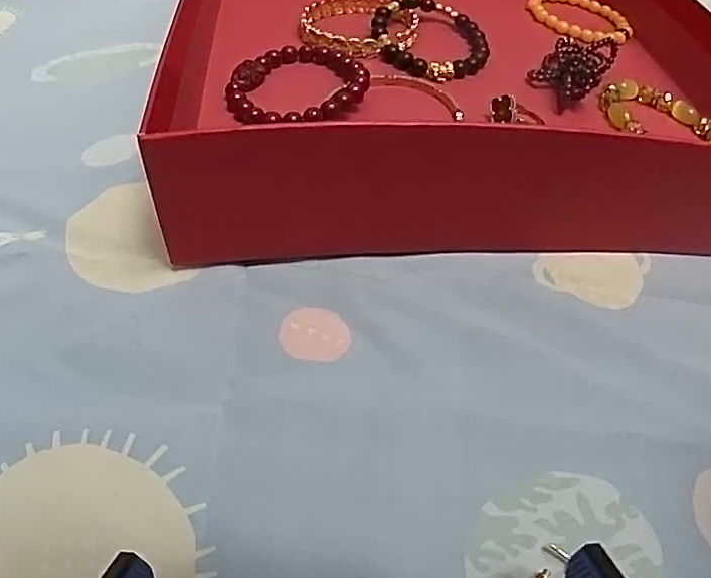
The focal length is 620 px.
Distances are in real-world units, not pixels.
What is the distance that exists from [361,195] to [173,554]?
0.341 feet

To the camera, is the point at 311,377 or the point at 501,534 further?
the point at 311,377

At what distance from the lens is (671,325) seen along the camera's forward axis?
0.179 meters

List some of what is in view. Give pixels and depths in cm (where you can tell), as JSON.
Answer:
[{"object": "small ring", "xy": [512, 112]}, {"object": "matt red cardboard box", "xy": [487, 205], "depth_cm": 17.5}]

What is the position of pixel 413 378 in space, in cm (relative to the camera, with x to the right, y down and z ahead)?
(1.5, 2.3, 16.2)

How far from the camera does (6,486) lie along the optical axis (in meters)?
0.135

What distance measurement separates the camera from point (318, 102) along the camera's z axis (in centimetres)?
24.5

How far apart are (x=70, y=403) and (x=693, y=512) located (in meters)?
0.170

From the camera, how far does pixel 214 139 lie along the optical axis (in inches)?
5.82

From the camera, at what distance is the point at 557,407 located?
15.8 centimetres

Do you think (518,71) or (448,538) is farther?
(518,71)

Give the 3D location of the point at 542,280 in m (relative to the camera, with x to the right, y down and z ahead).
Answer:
(0.058, -0.003, 0.186)

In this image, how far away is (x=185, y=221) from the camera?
0.551 ft

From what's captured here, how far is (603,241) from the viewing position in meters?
0.191

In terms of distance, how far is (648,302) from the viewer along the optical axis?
0.604ft

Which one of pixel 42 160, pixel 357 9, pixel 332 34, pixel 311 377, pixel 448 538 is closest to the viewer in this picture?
pixel 448 538

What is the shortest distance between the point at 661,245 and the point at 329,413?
12.8cm

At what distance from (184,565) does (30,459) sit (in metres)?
0.051
